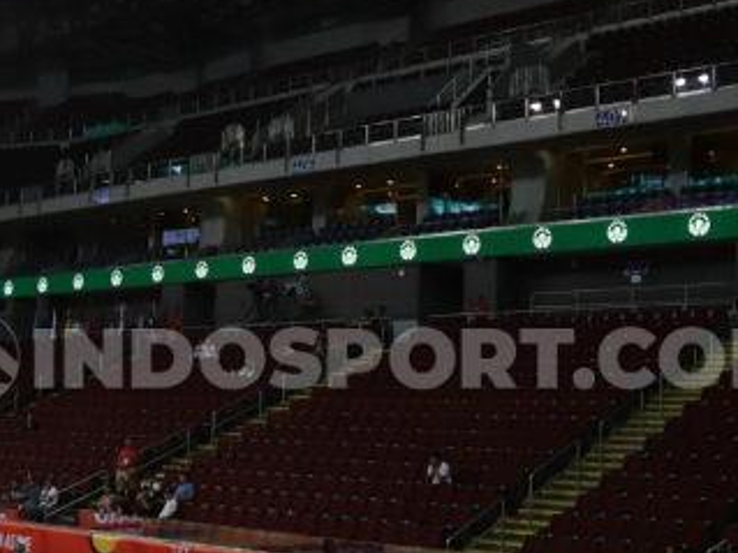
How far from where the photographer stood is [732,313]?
24815 mm

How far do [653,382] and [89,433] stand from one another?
12.8 meters

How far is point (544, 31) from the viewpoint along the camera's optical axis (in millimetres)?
33612

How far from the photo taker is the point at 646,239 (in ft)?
82.6

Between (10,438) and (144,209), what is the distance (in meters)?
10.3

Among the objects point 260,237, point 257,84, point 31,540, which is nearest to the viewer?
point 31,540

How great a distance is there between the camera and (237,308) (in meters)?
34.8

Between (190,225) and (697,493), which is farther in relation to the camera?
(190,225)

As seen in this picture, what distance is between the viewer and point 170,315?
116 ft

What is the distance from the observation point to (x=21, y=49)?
1839 inches

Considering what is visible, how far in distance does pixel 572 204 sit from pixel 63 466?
12.6 metres

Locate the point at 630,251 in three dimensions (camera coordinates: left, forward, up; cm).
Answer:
(-569, 2818, 56)

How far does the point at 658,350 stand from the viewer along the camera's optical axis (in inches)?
922

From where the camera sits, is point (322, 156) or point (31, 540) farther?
point (322, 156)

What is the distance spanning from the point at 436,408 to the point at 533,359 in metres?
2.43

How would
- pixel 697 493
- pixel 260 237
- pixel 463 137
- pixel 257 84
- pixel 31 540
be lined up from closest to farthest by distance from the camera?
1. pixel 697 493
2. pixel 31 540
3. pixel 463 137
4. pixel 260 237
5. pixel 257 84

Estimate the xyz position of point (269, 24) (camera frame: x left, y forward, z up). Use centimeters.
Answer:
(339, 4375, 859)

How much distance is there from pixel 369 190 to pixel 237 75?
11491 millimetres

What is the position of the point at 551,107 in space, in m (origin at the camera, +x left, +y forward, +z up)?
(-3.87, 27.36, 3.58)

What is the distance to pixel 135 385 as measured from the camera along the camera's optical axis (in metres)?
31.6

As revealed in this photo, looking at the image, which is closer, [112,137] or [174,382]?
[174,382]

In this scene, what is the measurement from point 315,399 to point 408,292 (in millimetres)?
4549

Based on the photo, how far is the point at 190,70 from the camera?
46761 mm
